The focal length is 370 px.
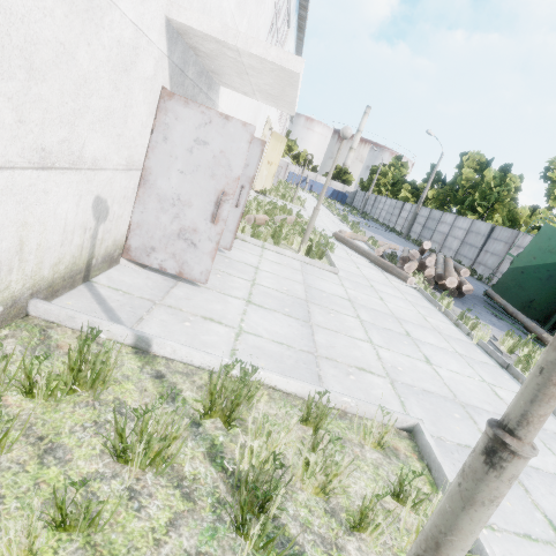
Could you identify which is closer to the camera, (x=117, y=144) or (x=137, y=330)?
(x=137, y=330)

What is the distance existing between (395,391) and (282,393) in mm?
1628

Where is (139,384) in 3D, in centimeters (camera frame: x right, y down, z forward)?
(-108, 84, 293)

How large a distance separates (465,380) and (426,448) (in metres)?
2.72

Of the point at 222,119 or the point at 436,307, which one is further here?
the point at 436,307

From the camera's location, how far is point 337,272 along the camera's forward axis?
940cm

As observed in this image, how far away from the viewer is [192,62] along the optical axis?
5.26m

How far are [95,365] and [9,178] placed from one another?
1365mm

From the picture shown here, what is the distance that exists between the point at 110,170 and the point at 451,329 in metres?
7.51

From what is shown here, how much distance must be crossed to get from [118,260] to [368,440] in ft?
12.6

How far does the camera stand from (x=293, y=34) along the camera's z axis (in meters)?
16.8

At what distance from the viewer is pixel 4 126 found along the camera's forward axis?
2373mm

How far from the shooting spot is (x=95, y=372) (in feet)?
8.78

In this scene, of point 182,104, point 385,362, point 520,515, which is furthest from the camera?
point 385,362

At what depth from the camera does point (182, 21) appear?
13.0 ft

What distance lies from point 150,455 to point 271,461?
801 millimetres

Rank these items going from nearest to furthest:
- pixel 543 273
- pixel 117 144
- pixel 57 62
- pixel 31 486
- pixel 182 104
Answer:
pixel 31 486
pixel 57 62
pixel 117 144
pixel 182 104
pixel 543 273

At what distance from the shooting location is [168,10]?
3.95 metres

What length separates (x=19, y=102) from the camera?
2.43m

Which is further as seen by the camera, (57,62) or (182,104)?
(182,104)

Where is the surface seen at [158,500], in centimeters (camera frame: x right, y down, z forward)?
(-67, 125, 206)

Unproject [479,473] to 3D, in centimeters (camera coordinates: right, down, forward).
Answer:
(74, 72, 130)

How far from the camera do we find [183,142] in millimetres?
4687
